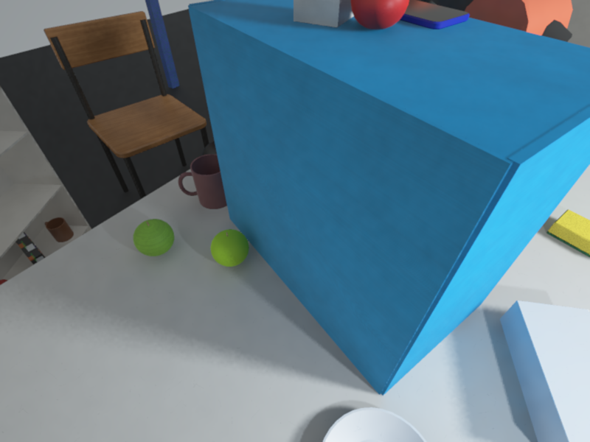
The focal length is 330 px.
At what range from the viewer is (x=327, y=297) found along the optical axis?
1.676 feet

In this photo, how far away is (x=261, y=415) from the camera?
0.490 meters

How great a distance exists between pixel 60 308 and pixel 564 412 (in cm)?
82.1

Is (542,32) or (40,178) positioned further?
(40,178)

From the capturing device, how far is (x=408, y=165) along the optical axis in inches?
10.51

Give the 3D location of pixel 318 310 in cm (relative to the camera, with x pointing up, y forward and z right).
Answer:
(-15.4, 56.5, 4.1)

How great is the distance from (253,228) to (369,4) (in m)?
0.432

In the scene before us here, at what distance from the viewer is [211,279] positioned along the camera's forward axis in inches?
26.00

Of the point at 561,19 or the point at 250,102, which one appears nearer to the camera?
the point at 250,102

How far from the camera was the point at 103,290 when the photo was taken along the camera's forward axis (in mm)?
642

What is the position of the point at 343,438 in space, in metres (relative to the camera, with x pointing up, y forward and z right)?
(-0.304, 0.459, 0.067)

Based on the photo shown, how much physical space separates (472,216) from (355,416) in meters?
0.369

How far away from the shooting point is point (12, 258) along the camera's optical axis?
4.116ft

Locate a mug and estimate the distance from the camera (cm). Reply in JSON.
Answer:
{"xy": [206, 183], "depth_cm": 74.8}

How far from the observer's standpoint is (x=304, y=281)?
0.564 m

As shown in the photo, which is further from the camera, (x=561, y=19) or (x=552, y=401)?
(x=561, y=19)

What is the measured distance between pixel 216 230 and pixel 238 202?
0.393 feet

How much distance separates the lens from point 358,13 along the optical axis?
1.219 feet
